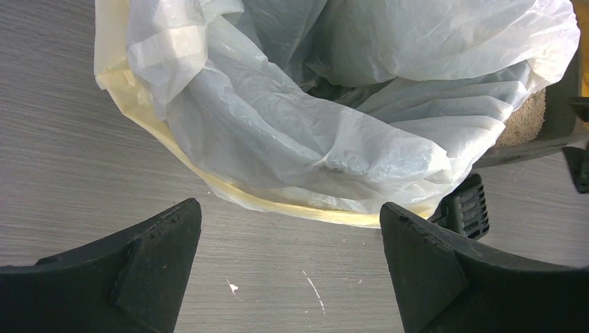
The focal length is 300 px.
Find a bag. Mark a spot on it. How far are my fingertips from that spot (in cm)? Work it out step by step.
Where the fingertips would meet: pixel (289, 204), depth ≈ 14.9 cm
Bag: pixel (295, 155), depth ≈ 12.6 cm
Ahead = object depth - fingertip depth = 12.6 - 14.9 = -2.3 cm
Right of the fingertips ≈ 0.3 cm
Down from the fingertips ≈ -2.3 cm
Distance = √(ahead² + right² + down²) = √((-2.3)² + 0.3² + (-2.3)²) = 3.3 cm
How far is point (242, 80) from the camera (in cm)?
14.6
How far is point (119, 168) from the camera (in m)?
0.33
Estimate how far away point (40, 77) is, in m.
0.31
